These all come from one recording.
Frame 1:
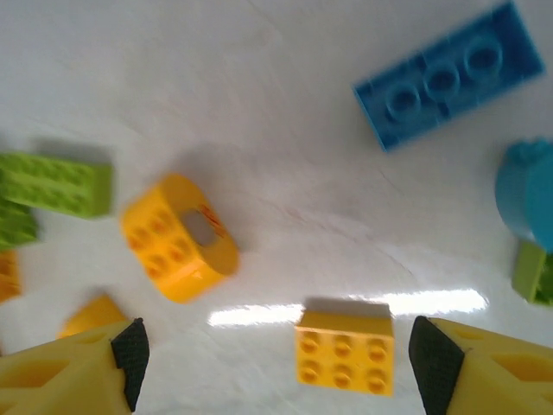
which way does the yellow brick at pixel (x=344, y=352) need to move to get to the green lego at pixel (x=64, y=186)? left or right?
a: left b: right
a: left
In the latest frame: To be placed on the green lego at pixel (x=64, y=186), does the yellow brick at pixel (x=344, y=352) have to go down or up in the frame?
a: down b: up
b: up
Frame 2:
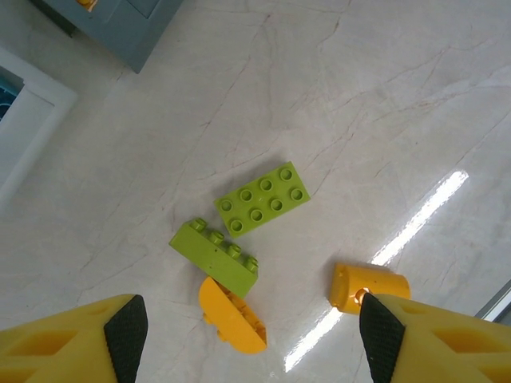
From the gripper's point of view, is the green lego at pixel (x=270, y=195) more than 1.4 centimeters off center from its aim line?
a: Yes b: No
a: Yes
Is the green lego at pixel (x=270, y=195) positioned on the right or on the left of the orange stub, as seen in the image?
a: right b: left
b: left
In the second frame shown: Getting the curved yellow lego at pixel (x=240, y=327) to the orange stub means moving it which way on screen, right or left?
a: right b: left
a: right
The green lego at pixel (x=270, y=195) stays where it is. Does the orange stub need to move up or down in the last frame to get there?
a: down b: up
b: up
